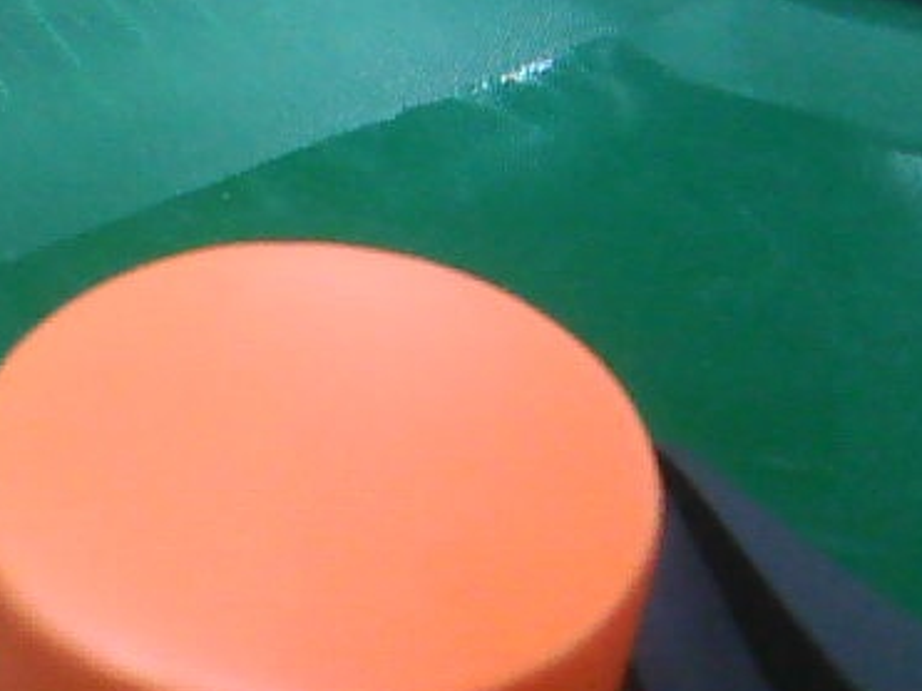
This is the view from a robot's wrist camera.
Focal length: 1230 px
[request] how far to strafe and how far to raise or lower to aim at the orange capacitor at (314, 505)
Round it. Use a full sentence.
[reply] To center the orange capacitor at (314, 505) on the tool axis, the gripper moves 0 cm right and 3 cm up.
